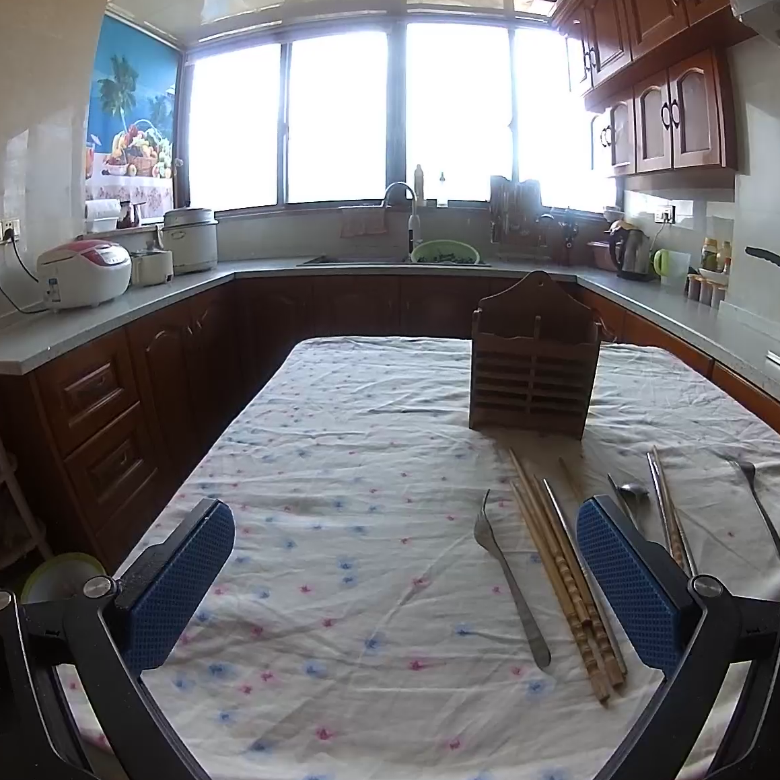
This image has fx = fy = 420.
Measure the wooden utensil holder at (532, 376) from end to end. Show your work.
Real size: about 19.5 cm
Edges: (527, 430), (542, 271)
Size in the image = sqrt((542 - 527)^2 + (430 - 271)^2) = 160 px
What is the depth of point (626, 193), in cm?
199.6
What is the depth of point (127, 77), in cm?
135.8
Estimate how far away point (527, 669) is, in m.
0.20
